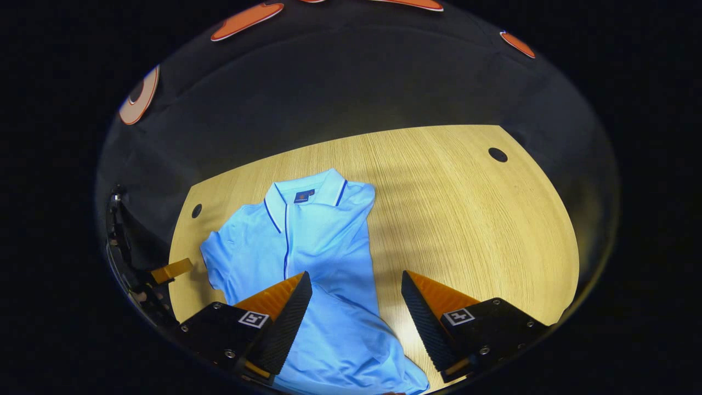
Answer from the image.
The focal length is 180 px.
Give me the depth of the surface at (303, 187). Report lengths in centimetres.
34.5 cm

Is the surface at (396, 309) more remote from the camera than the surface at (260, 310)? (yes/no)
Yes

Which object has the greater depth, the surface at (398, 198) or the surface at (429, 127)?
The surface at (429, 127)

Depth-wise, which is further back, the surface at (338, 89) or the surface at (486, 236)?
The surface at (338, 89)

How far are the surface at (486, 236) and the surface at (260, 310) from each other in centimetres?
30.6 cm

